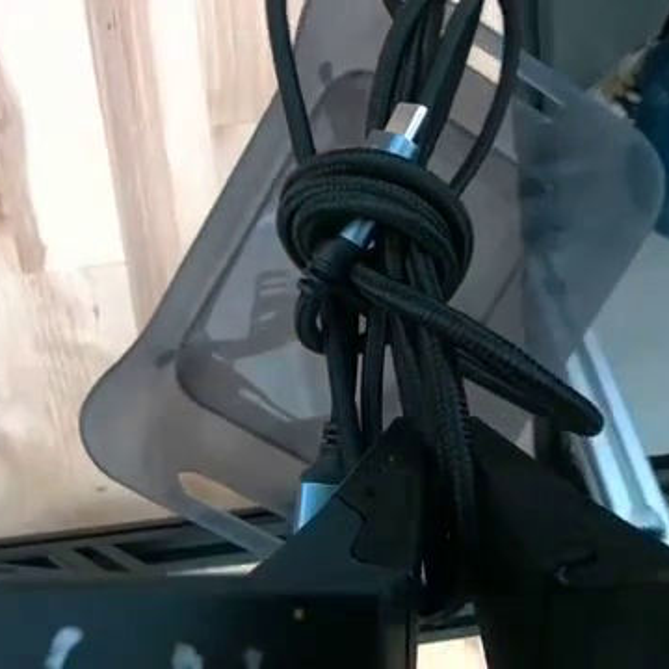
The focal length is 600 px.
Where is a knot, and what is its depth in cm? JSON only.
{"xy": [352, 184], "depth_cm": 10.4}
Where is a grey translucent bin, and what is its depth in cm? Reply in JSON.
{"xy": [209, 407], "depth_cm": 29.9}
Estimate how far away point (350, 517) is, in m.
0.067
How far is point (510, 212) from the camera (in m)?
0.284
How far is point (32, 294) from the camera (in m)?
0.280
